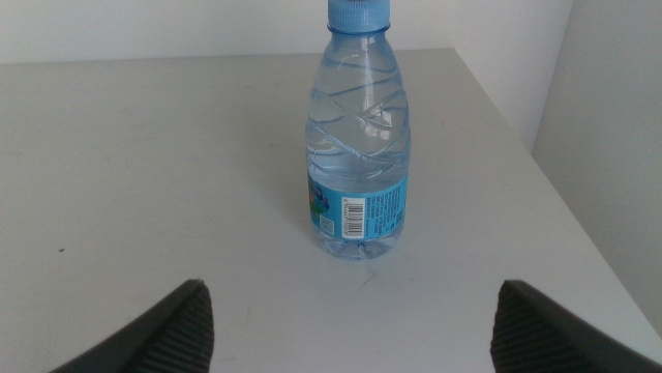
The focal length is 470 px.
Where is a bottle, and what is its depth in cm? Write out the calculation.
Location: (357, 124)
Edge pixels: (306, 130), (409, 130)
Apparent size = 409 - 306 = 103 px
True size ≈ 6.0 cm
Depth = focal length × true size / apparent size = 470 × 6.0 / 103 = 27.4 cm
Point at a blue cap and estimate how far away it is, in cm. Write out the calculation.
Location: (362, 21)
Edge pixels: (328, 16), (389, 16)
Apparent size = 389 - 328 = 61 px
True size ≈ 3.1 cm
Depth = focal length × true size / apparent size = 470 × 3.1 / 61 = 23.9 cm
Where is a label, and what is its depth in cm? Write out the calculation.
Location: (355, 217)
Edge pixels: (310, 208), (404, 208)
Apparent size = 404 - 310 = 94 px
True size ≈ 6.1 cm
Depth = focal length × true size / apparent size = 470 × 6.1 / 94 = 30.5 cm
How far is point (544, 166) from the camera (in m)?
0.717
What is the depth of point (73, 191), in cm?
38.1
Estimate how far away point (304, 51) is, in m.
0.622
